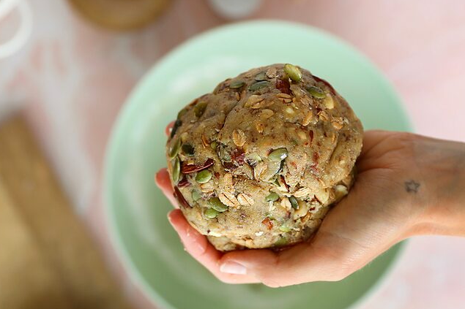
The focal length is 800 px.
[request] How much farther from the viewer is the spot at 29,202 than the spot at 244,111? Answer in cm. Format: JSON
[reply] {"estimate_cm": 26.5}
[request] So which is further, the bowl rim at 132,266 or the granola dough ball? Format: JSON
[reply] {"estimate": "bowl rim"}
[request] Please give distance of the bowl rim at 132,266 from the granola dough ball at 263,157. Answer in cm. Format: JSON
[reply] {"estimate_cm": 22.6}
